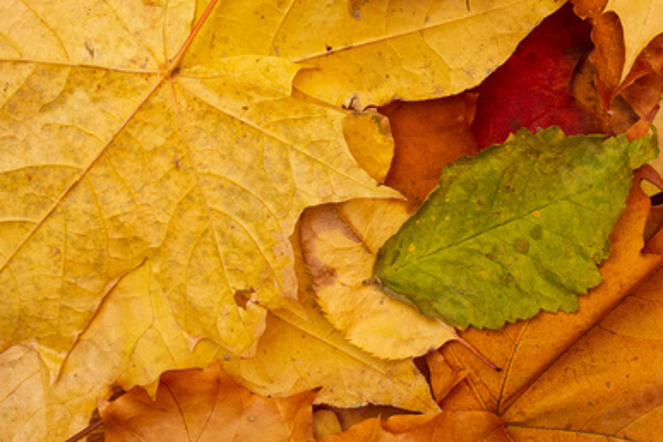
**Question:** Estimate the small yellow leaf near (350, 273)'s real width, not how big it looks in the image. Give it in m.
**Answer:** 0.034m.

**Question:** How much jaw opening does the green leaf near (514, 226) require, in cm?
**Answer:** 4.6cm.

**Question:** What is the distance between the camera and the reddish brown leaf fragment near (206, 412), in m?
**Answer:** 0.238m.

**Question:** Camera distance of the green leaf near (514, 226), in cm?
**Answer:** 23.7cm.

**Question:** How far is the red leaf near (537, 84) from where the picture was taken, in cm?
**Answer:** 25.1cm.

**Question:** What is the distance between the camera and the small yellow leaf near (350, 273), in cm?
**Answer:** 24.5cm.

